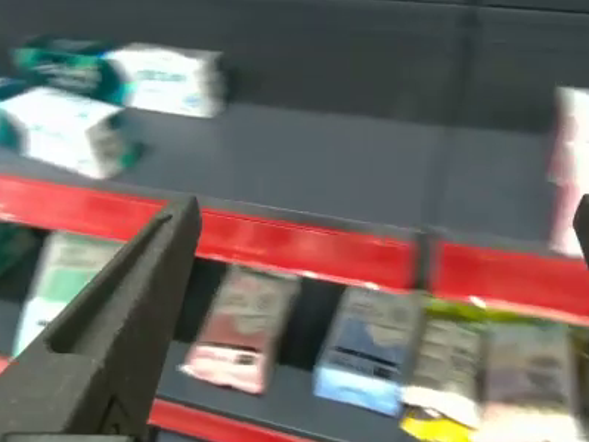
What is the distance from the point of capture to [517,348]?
64.5 cm

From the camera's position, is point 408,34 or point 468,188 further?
point 408,34

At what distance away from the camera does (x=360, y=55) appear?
21.35 inches

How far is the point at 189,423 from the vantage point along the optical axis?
71.5 centimetres

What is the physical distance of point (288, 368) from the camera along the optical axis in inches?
28.50

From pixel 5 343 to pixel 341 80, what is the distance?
26.71 inches

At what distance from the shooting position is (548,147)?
37.7cm

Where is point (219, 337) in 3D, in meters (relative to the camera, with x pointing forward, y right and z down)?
(0.741, -0.110, 0.174)

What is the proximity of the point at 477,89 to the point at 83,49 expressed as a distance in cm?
38.2

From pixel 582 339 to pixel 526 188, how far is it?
0.399 m

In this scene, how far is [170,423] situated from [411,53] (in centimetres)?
60.4

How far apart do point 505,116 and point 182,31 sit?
0.413 meters

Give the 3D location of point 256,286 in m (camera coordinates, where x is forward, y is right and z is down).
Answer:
(0.797, -0.060, 0.105)

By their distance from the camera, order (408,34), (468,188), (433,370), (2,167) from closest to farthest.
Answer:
(468,188) → (2,167) → (408,34) → (433,370)

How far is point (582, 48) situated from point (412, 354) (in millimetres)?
441

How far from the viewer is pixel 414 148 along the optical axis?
0.394m

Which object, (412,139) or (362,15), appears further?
(362,15)

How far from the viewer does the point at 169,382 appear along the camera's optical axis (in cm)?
73.0

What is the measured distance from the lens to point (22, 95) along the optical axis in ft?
1.389

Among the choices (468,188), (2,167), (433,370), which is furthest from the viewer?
(433,370)

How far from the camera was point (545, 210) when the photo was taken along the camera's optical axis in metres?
0.315

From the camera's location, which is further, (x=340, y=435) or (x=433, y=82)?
(x=340, y=435)

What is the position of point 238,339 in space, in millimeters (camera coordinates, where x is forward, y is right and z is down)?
(733, -81, 176)
